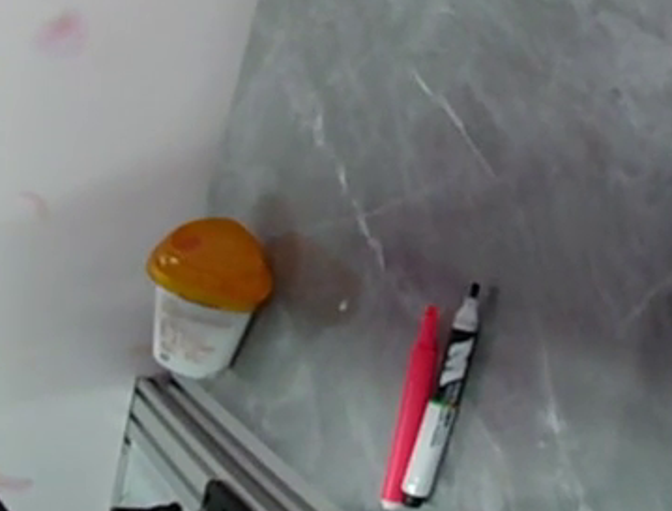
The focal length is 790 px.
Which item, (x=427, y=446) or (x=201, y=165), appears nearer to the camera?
(x=427, y=446)

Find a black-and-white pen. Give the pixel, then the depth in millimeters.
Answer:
(444, 410), 433 millimeters

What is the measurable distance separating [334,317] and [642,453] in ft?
0.862

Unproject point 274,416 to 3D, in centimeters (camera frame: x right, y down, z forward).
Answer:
(-4.6, 12.3, 59.7)

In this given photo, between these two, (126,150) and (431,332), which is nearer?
(431,332)

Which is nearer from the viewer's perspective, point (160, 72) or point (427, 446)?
point (427, 446)

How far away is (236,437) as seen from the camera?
63.5cm

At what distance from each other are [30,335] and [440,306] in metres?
0.473

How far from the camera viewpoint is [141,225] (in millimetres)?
790

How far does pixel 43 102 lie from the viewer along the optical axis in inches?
28.08

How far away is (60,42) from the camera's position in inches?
27.84

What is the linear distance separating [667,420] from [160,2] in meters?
0.619

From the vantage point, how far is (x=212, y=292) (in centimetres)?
58.3

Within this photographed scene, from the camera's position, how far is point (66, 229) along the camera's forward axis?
752mm

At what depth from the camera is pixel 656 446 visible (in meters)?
0.329

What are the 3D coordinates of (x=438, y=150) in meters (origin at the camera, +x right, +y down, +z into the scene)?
(0.063, -0.064, 0.485)

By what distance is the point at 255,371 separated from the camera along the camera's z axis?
2.058 ft

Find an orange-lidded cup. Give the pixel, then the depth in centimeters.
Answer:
(203, 296), 58.0 centimeters

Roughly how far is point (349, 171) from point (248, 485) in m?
0.259
